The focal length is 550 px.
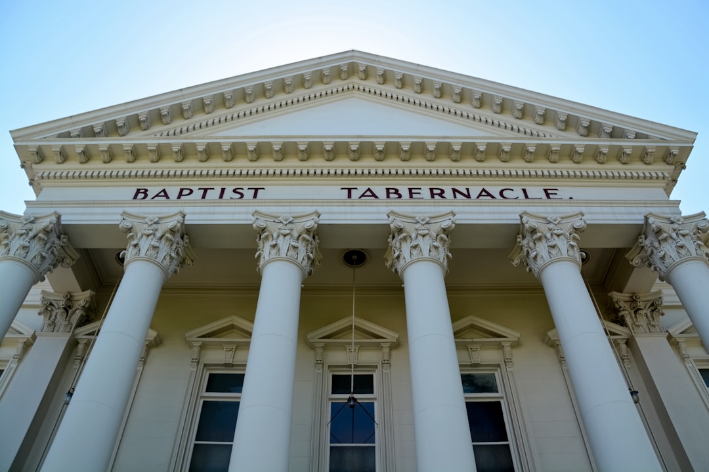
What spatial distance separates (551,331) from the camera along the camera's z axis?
15.4 m

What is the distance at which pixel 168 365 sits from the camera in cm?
1516

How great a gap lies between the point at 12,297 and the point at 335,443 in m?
8.08

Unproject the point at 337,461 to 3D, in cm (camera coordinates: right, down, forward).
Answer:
(-41, 548, 1332)

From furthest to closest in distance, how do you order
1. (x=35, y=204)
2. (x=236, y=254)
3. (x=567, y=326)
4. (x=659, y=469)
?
(x=236, y=254)
(x=35, y=204)
(x=567, y=326)
(x=659, y=469)

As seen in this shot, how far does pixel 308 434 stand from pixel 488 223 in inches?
268

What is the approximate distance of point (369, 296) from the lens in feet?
54.9

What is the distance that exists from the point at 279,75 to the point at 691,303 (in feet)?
40.2

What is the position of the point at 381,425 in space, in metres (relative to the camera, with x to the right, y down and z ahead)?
(0.68, 4.76, 13.77)

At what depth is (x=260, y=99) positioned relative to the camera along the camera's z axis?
16.5m

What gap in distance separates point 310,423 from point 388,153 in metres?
7.20

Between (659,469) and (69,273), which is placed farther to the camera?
(69,273)

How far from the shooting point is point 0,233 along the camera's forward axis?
13.0 meters

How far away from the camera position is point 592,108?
1491cm

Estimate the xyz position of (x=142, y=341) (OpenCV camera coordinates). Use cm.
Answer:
(-435, 216, 1124)

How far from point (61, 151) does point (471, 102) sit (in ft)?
37.3

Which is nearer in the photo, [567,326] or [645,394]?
[567,326]

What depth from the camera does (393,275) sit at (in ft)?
54.7

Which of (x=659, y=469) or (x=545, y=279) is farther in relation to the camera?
(x=545, y=279)

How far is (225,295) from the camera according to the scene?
16.9 m

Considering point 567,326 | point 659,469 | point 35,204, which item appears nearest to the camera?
point 659,469

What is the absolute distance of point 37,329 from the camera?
16.2m

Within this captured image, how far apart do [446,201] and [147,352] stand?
9.20m
